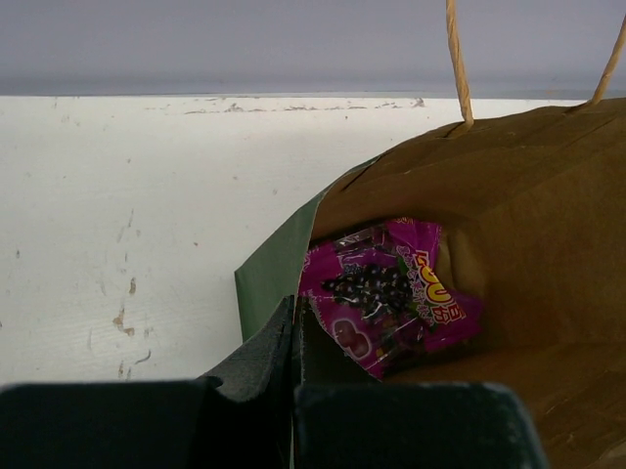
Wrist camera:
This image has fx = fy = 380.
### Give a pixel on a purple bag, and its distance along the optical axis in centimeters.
(391, 293), 33 cm

